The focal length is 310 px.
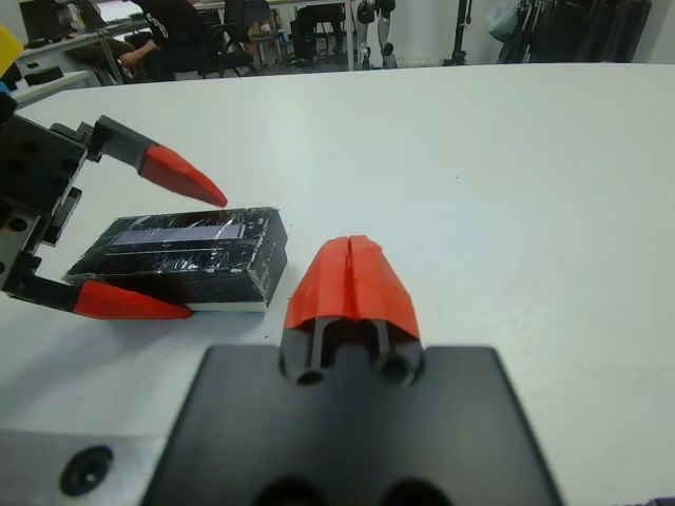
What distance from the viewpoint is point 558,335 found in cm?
13.6

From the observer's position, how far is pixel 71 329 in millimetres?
165

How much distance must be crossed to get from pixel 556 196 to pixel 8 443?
1.021 ft

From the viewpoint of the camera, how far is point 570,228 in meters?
0.18

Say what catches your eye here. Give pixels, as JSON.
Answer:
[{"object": "lid", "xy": [190, 247]}]

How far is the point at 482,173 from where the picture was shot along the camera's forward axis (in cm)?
23.1

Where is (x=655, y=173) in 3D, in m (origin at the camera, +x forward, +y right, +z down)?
(0.215, 0.215, -0.070)

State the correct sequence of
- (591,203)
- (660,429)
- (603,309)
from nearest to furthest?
(660,429) → (603,309) → (591,203)

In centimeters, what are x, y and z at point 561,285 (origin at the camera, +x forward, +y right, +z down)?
(15.4, 10.5, 0.6)

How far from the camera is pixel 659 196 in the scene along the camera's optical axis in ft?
0.64

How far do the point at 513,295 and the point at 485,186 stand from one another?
9.9 centimetres

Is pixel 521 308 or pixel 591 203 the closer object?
pixel 521 308

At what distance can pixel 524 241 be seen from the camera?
6.96 inches

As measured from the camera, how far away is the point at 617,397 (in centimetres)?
11.7

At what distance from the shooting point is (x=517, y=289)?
0.508 feet

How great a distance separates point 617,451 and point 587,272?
0.280 ft

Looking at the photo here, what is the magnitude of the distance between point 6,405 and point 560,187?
32.9 cm

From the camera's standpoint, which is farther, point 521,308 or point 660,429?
point 521,308
